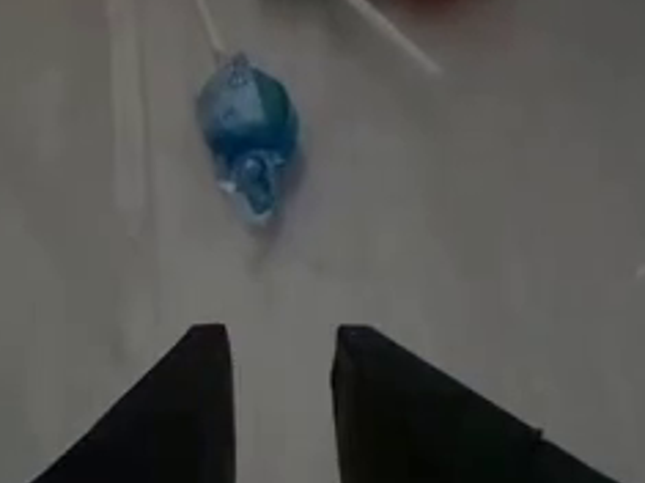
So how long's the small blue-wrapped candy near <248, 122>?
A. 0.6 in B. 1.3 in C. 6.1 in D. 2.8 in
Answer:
B. 1.3 in
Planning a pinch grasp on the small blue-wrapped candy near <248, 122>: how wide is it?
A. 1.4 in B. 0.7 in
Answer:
B. 0.7 in
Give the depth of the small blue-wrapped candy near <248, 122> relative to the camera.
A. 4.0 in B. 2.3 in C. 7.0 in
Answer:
C. 7.0 in
